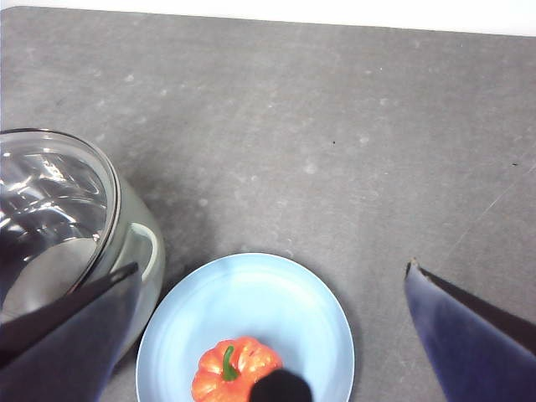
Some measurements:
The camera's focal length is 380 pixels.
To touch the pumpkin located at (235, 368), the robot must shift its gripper 1.2 in left, 6.6 in down and 4.8 in forward.
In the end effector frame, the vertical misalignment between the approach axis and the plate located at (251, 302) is 6.8 in down.
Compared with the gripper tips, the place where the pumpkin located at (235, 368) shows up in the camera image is lower.
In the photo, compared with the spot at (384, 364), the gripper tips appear higher.
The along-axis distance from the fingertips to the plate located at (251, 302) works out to 8.5 in.
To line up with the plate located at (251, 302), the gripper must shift left.
